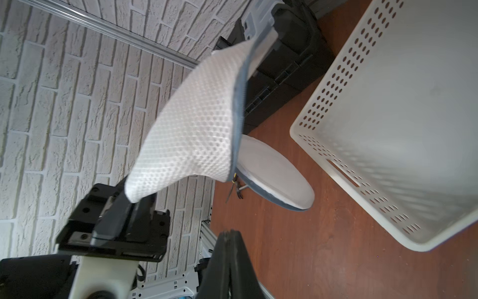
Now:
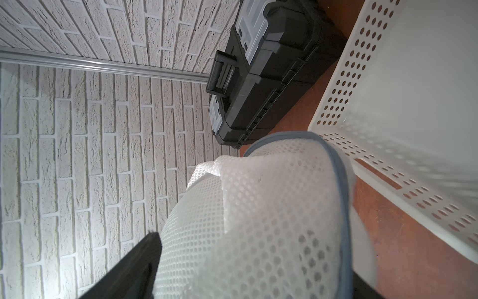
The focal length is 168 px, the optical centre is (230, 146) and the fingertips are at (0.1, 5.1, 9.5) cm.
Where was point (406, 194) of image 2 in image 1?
[362, 191]
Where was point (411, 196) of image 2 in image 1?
[365, 193]
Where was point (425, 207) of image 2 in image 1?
[375, 203]
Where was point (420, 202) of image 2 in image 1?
[371, 199]
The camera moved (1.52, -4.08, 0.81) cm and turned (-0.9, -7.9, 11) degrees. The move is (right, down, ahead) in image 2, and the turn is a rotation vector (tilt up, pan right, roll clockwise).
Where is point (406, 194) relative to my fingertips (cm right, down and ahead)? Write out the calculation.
Match in image 1: (362, 191)
Lens distortion: small
Without the rotation = (362, 191) rotated by (0.9, 7.9, -11) degrees = (411, 162)
Parallax in y = 162 - 194 = -32 px
Pixels from centre = 162 - 146 = 16 px
Depth = (focal length * move down - pixels from centre * move ahead) / parallax = (168 * (-4.08) - 16 * 0.81) / (-32) = (-685.44 - 12.96) / (-32) = -698.4 / (-32) = 21.8 cm
Right of the camera ≈ 23.0 cm
Down from the camera ≈ 5.8 cm
From the fingertips = (right, down, depth) - fingertips = (23.0, 5.8, 21.8) - (0.1, 5.1, 9.5) = (22.9, 0.7, 12.3) cm
Between the fingers? no
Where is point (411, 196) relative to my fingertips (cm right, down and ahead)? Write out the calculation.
Match in image 1: (365, 193)
Lens distortion: small
Without the rotation = (365, 193) rotated by (0.9, 7.9, -11) degrees = (415, 164)
Parallax in y = 164 - 196 = -32 px
Pixels from centre = 164 - 146 = 18 px
Depth = (focal length * move down - pixels from centre * move ahead) / parallax = (168 * (-4.08) - 18 * 0.81) / (-32) = (-685.44 - 14.58) / (-32) = -700.02 / (-32) = 21.9 cm
Right of the camera ≈ 23.6 cm
Down from the camera ≈ 6.0 cm
From the fingertips = (right, down, depth) - fingertips = (23.6, 6.0, 21.9) - (0.1, 5.1, 9.5) = (23.5, 0.9, 12.4) cm
Between the fingers? no
